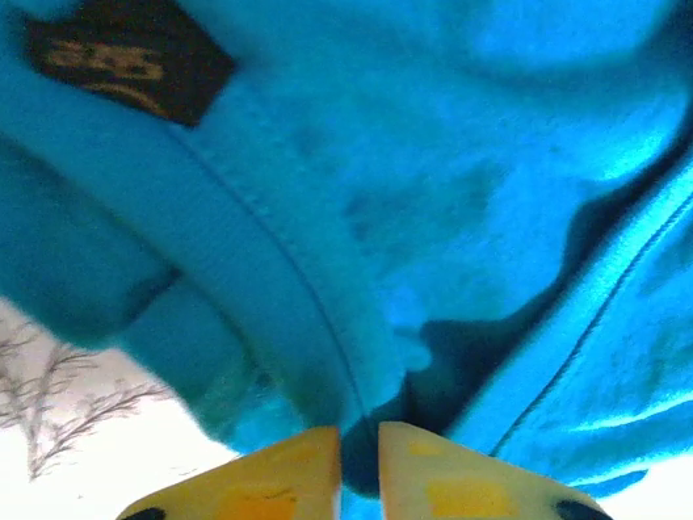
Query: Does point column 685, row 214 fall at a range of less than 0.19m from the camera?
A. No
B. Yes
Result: B. Yes
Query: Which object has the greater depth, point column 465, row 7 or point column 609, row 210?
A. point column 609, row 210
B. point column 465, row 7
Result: A. point column 609, row 210
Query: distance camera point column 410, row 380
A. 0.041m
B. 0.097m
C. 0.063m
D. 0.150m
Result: B. 0.097m
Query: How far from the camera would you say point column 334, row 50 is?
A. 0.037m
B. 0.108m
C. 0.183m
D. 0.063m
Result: D. 0.063m
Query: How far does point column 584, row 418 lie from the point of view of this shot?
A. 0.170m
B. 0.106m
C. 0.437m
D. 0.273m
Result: B. 0.106m
